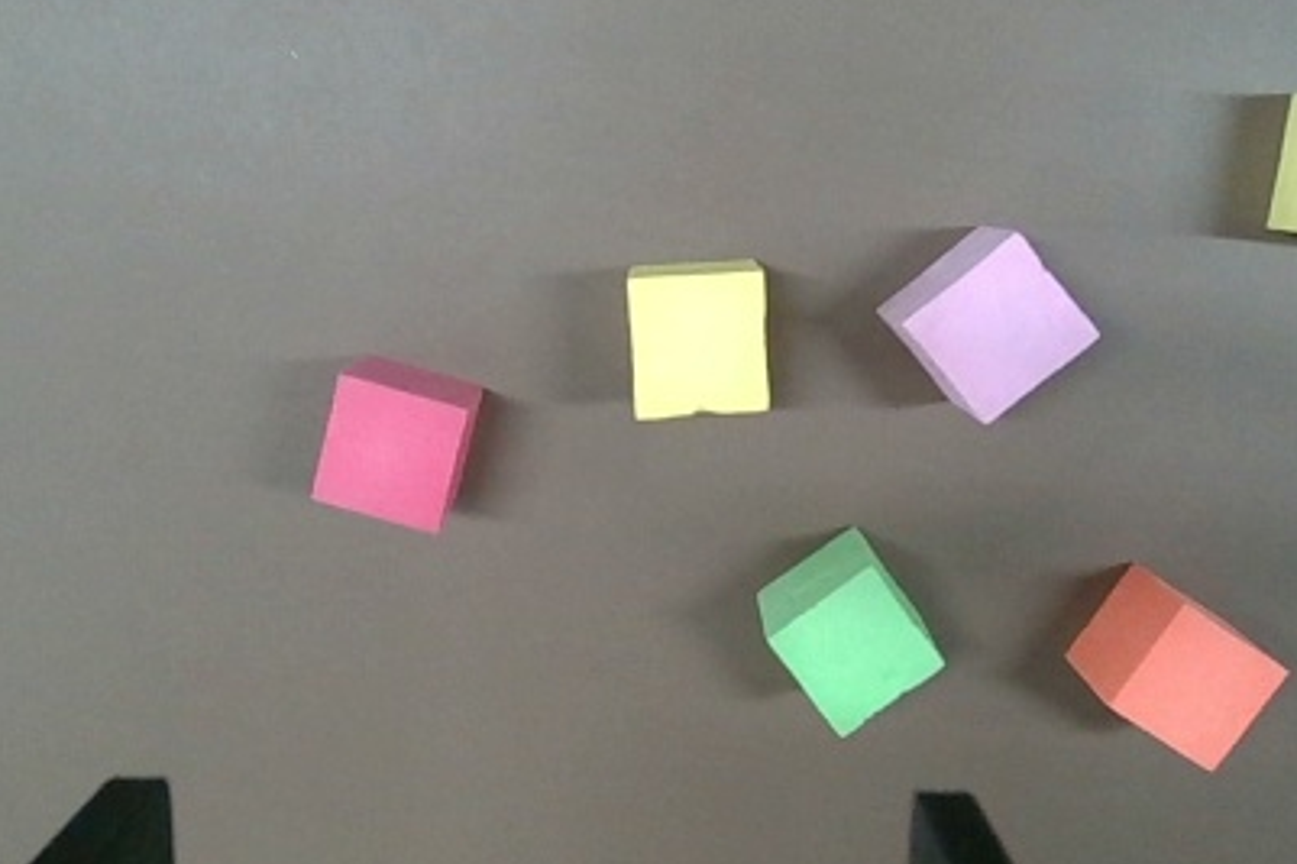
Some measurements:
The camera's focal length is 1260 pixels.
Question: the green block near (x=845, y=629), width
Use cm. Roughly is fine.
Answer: 6 cm

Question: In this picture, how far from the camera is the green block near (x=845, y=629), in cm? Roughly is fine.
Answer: 57 cm

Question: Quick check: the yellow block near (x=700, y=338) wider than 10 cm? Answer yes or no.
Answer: no

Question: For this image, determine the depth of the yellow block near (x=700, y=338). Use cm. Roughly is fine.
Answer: 55 cm

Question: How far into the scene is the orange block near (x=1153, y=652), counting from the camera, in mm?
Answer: 566 mm

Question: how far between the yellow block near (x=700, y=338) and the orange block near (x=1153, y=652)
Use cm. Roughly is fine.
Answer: 25 cm

